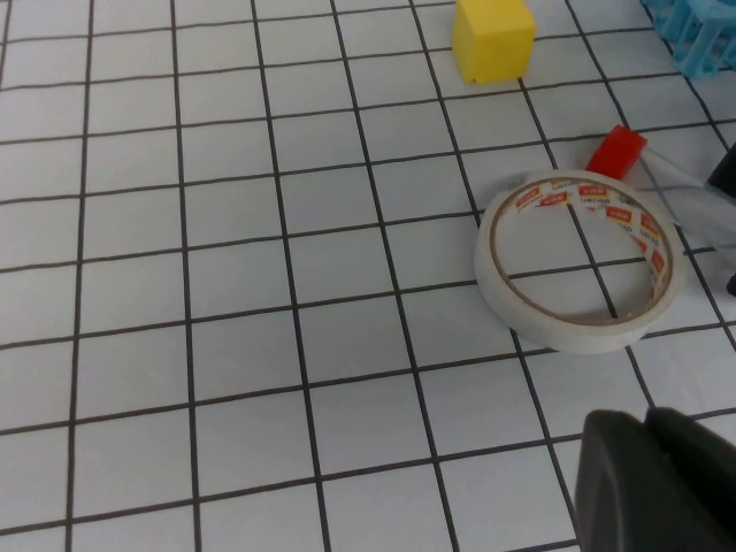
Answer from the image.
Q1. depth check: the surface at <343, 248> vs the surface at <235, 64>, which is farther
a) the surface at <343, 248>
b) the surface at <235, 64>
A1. b)

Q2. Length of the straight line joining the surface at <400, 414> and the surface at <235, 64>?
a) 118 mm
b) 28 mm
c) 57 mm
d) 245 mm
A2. d)

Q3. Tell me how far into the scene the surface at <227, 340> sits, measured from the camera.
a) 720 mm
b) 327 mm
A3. b)

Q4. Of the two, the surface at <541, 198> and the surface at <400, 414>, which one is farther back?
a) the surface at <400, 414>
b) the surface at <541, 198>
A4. b)

